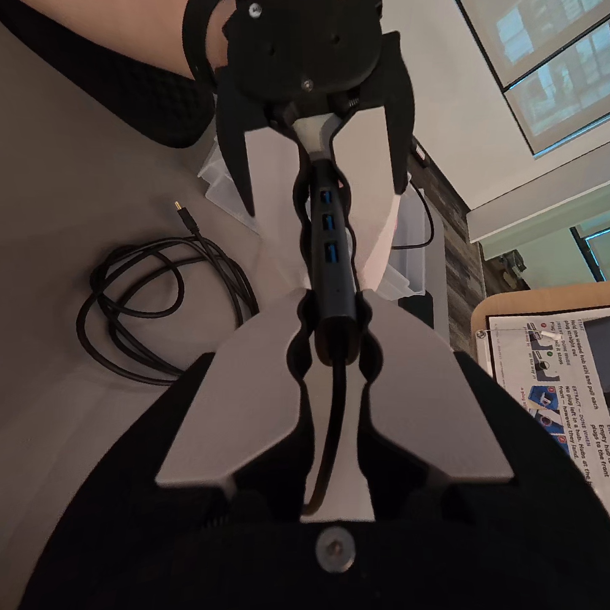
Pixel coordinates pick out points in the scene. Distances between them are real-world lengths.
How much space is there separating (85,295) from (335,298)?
24.8cm

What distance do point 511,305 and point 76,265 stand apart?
0.50 metres

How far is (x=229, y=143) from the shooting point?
0.564 ft

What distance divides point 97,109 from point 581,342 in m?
0.58

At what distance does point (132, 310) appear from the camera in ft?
0.92

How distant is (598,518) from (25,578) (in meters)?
0.30

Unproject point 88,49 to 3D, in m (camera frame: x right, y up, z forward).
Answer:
(-0.188, 0.226, 0.331)

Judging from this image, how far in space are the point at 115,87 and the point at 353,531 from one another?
1.359 feet

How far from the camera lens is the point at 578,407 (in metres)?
0.35

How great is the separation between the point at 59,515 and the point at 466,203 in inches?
151.27

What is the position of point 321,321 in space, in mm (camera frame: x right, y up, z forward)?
(6, -5, 107)

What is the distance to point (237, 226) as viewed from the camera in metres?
0.40

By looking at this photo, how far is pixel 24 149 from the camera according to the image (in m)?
0.29

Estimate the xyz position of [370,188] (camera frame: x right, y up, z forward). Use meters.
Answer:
(0.033, 0.055, 0.160)

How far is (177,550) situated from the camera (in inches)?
2.04

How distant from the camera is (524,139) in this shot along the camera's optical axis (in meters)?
2.75

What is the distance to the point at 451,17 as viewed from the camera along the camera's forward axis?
2202mm

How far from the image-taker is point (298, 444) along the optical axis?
0.07 metres
